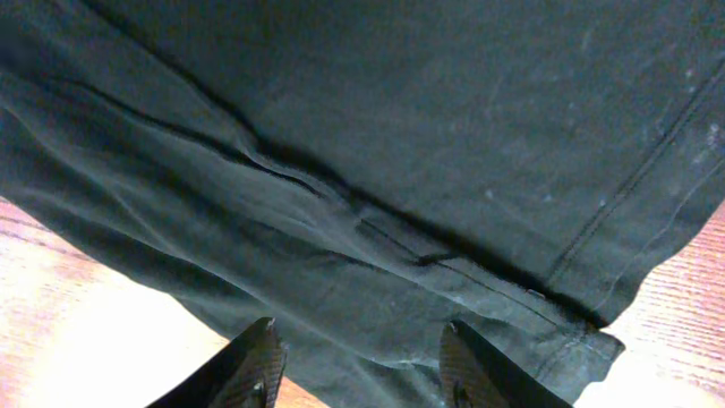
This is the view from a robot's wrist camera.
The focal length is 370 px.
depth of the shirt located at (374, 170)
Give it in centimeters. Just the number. 16.8
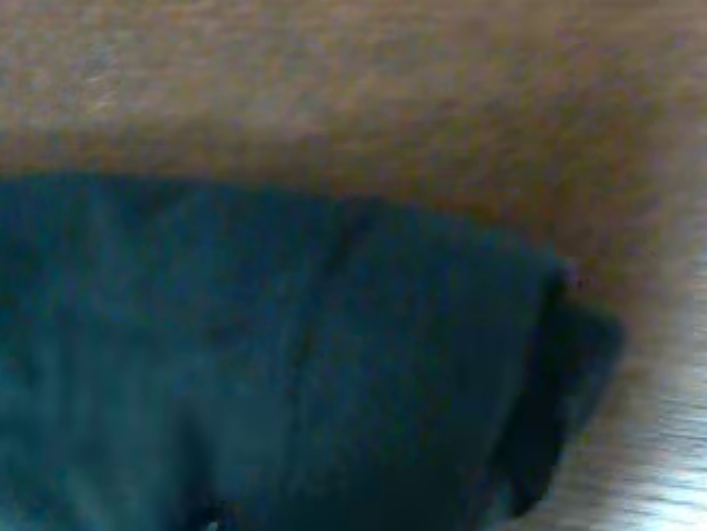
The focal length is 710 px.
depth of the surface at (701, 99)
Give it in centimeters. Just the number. 7.9
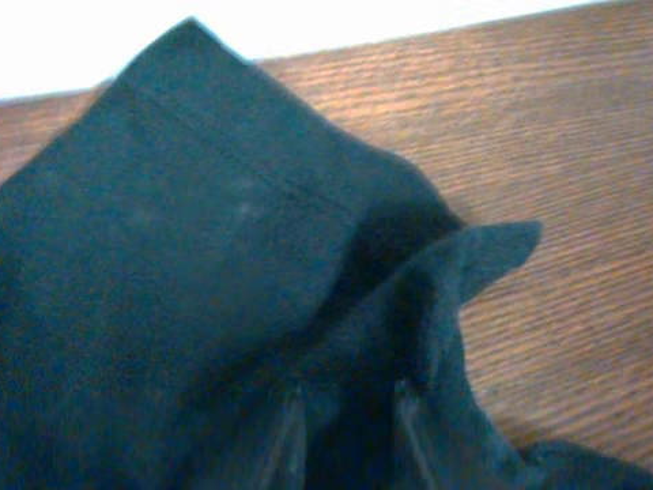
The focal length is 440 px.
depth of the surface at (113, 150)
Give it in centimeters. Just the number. 11.9
